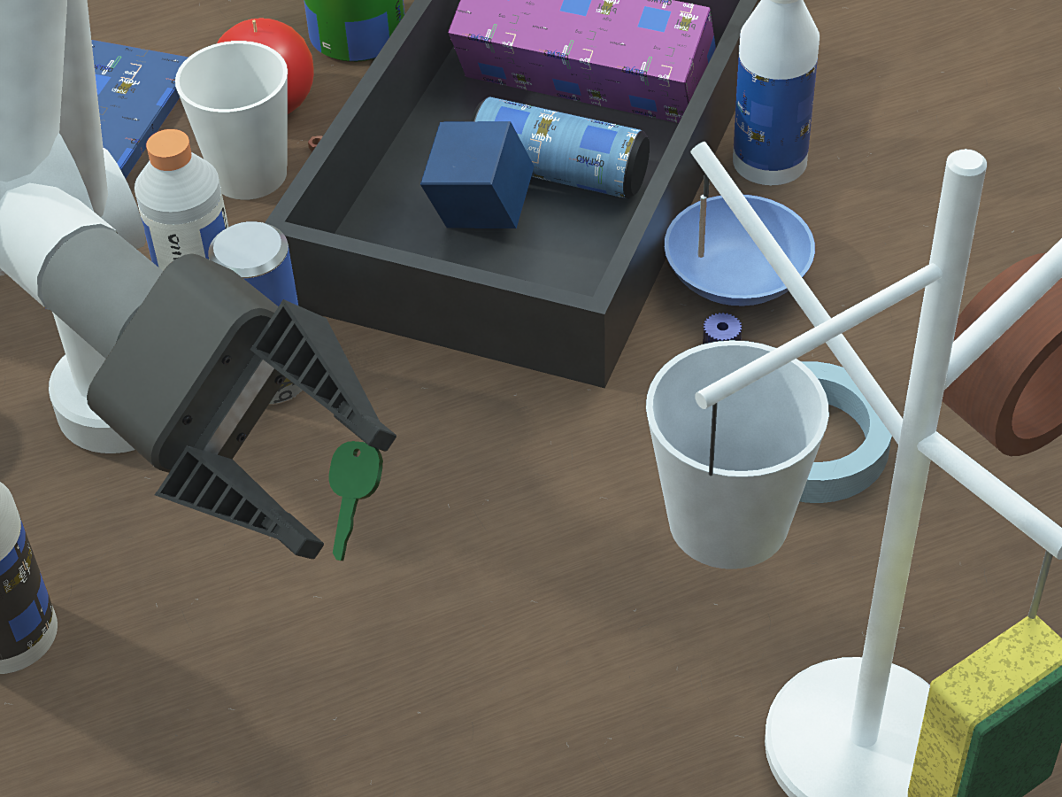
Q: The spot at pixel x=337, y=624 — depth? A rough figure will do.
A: About 1.2 m.
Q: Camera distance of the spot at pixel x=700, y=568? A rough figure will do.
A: About 1.3 m.
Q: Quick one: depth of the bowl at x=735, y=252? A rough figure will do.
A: About 1.5 m.
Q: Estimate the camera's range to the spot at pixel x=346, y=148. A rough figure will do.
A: About 1.5 m.
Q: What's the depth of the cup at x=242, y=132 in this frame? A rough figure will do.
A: About 1.5 m.
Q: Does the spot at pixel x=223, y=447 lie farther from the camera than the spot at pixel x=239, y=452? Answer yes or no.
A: No.
